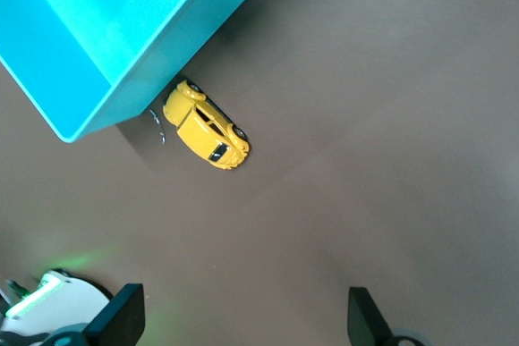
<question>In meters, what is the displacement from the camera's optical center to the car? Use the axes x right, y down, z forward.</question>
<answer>-0.066, -0.050, 0.354</answer>
